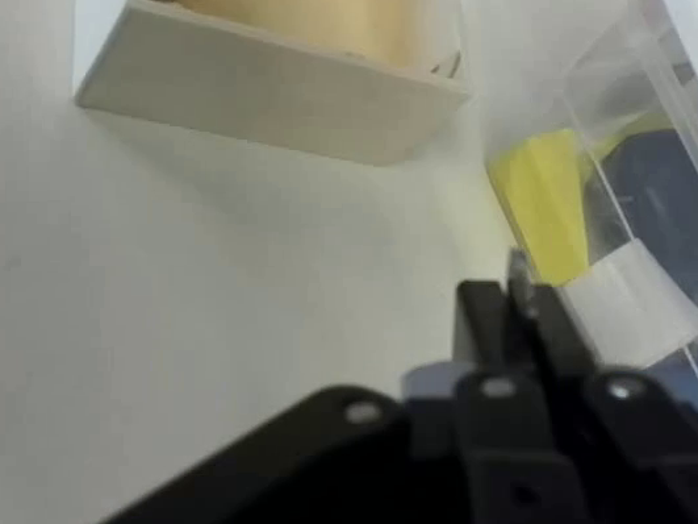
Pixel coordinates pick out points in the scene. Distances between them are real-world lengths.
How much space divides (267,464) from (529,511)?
0.100 ft

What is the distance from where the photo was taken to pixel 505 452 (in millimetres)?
108

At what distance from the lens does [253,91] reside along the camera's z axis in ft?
1.099

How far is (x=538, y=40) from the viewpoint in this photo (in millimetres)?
479

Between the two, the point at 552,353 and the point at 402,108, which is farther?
the point at 402,108

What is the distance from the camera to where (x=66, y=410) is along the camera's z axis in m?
0.296

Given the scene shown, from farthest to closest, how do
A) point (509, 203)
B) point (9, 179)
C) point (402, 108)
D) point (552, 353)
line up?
point (509, 203), point (402, 108), point (9, 179), point (552, 353)

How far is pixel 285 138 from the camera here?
0.368 metres

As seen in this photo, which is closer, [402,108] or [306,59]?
[306,59]

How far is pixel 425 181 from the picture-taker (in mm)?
406

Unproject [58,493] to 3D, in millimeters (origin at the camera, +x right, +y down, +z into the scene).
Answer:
(-86, 68, 286)

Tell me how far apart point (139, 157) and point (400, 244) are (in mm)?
111

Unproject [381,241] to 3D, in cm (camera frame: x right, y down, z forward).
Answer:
(1.3, -0.8, 38.2)

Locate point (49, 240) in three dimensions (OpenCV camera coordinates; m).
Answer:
(-0.097, -0.007, 0.311)

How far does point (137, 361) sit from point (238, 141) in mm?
97

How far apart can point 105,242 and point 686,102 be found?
205 mm

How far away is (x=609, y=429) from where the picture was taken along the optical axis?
0.120 metres

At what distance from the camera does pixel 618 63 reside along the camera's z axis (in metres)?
0.349

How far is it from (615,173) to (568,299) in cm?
5.9

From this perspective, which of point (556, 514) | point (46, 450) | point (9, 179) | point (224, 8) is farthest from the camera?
point (224, 8)

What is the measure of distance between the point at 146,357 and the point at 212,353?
23 millimetres

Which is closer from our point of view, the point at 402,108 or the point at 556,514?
the point at 556,514

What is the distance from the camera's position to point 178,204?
34.1 cm
